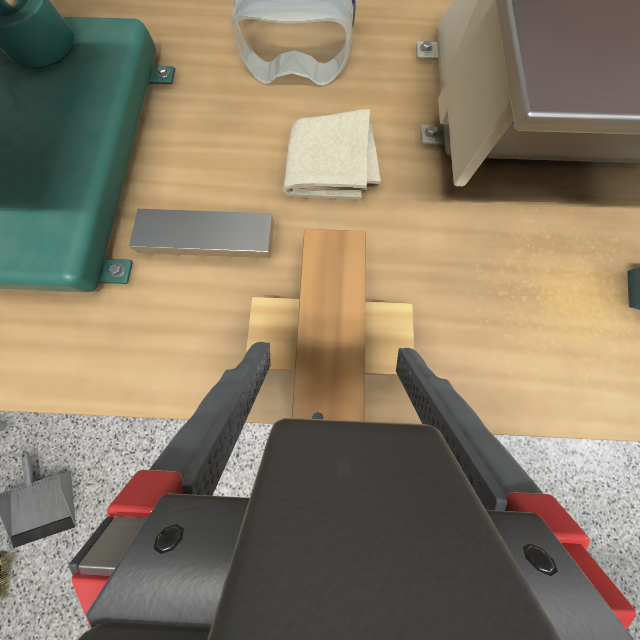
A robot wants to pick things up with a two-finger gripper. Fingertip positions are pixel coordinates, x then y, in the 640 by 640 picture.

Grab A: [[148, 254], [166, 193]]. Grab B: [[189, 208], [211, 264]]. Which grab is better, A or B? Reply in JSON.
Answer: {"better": "B", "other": "off_balance"}

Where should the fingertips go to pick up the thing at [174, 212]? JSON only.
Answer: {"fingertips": [[202, 263], [210, 209]]}

